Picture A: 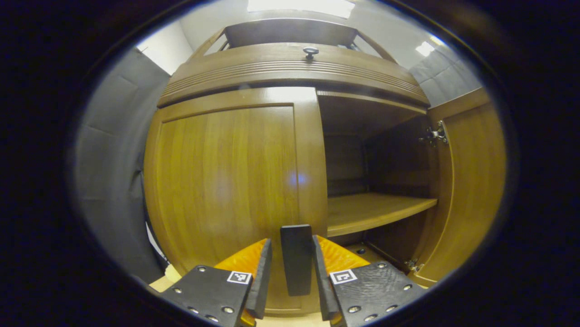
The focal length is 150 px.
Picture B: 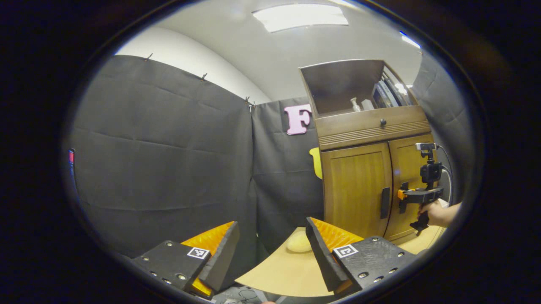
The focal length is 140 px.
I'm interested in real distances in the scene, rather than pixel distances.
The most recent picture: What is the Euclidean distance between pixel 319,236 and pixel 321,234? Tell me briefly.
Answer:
~0.7 cm
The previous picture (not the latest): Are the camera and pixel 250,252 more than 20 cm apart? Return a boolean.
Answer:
false
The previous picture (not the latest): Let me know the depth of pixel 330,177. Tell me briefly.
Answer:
Somewhere near 61.3 cm.
